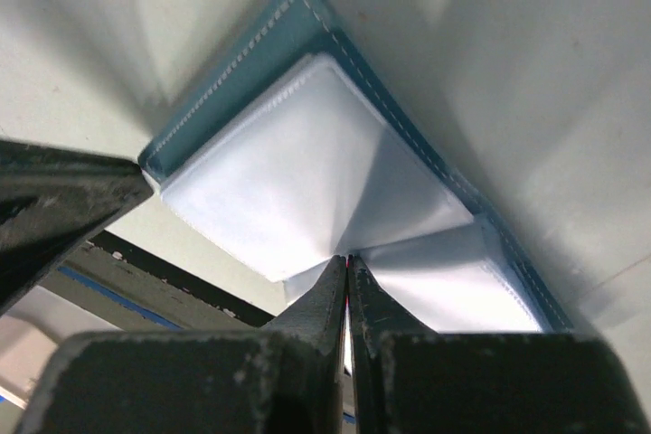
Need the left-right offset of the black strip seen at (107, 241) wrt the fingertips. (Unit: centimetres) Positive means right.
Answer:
-14.2
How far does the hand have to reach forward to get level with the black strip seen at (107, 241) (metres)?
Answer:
0.052
